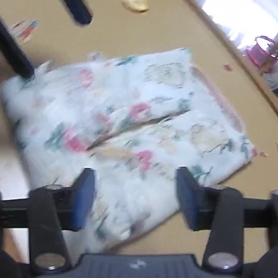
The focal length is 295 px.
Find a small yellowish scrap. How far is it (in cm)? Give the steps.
Pixel: (136, 3)
Endpoints: (122, 0), (148, 6)
Span in pixels = sqrt((148 - 122)^2 + (6 - 0)^2) = 27 px
Real span: about 4.0 cm
Depth = focal length * real span / span in pixels = 295 * 4.0 / 27 = 43.7 cm
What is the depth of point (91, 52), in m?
0.34
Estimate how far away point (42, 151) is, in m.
0.22
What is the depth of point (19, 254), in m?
0.19
